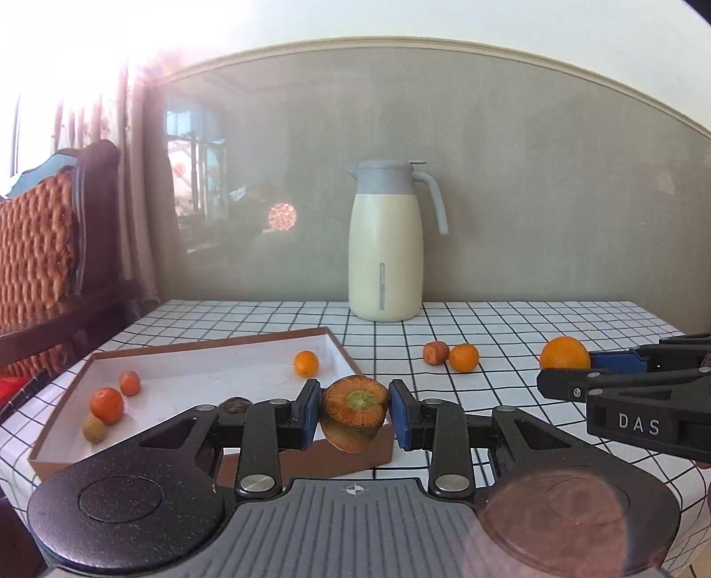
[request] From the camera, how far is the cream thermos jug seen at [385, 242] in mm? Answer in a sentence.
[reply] The depth of the cream thermos jug seen at [385, 242] is 525 millimeters.
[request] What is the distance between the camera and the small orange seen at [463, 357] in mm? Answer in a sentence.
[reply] From where the picture was taken, the small orange seen at [463, 357] is about 394 millimeters away.
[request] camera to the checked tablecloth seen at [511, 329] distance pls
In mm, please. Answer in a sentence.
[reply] The estimated depth of the checked tablecloth seen at [511, 329] from the camera is 526 millimeters.
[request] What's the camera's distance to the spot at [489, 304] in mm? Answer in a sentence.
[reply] The camera depth at the spot at [489, 304] is 645 millimeters.
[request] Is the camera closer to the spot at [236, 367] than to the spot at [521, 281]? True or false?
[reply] True
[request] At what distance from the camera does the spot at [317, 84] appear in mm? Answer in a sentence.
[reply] The camera is separated from the spot at [317, 84] by 569 millimeters.
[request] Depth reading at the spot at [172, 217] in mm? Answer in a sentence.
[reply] The spot at [172, 217] has a depth from the camera of 674 millimeters.
